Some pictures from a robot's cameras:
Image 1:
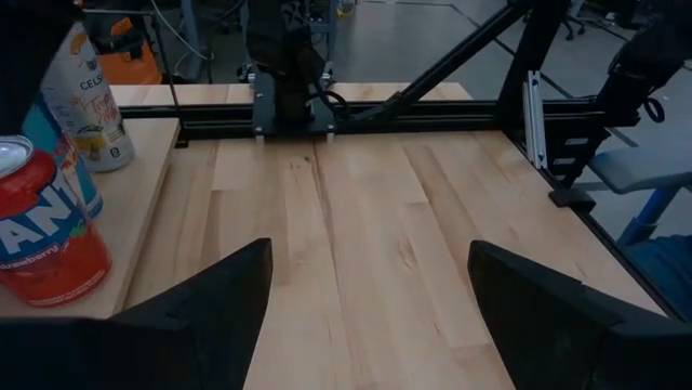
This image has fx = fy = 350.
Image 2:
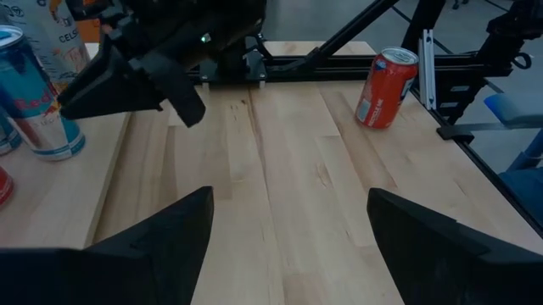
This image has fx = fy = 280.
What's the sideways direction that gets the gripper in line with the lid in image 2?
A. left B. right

B

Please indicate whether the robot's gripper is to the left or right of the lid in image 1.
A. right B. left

A

